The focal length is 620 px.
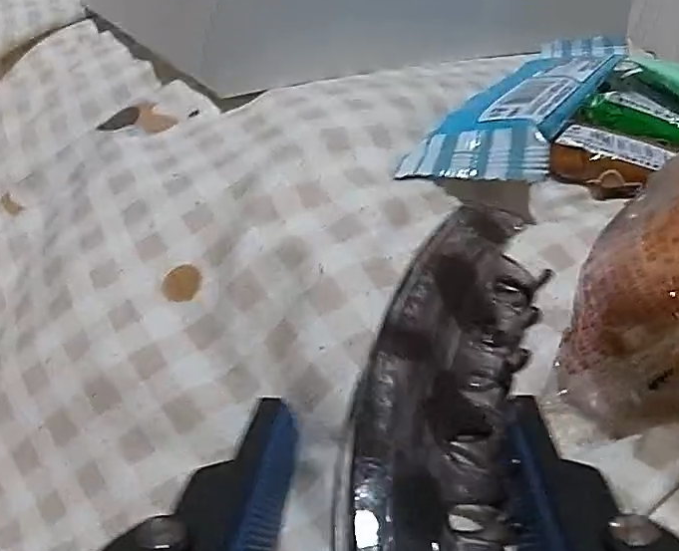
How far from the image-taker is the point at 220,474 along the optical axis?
92 mm

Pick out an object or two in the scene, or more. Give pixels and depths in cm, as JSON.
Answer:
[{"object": "white box", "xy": [350, 7], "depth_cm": 19.6}, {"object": "dark hair clip", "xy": [445, 540], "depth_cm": 9.2}]

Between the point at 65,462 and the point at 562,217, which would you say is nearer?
the point at 65,462

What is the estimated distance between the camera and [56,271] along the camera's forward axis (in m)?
0.15

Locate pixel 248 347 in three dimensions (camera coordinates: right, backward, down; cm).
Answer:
(-1.8, -12.1, 1.4)

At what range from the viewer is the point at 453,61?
0.793 ft

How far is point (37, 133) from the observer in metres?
0.22

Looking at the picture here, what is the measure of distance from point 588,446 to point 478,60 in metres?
0.19

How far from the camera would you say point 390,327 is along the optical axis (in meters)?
0.11

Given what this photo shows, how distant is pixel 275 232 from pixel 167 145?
6.0 centimetres

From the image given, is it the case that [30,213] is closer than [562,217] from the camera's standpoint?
No

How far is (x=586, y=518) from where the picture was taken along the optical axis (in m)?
0.08

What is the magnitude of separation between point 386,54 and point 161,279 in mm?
130

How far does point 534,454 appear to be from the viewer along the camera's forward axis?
9.4 centimetres

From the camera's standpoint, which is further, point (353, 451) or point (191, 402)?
point (191, 402)

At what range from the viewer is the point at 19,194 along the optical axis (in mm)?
190

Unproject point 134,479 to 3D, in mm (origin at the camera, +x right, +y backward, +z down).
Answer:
(-42, -113, 41)

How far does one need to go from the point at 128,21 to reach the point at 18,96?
5.9 centimetres
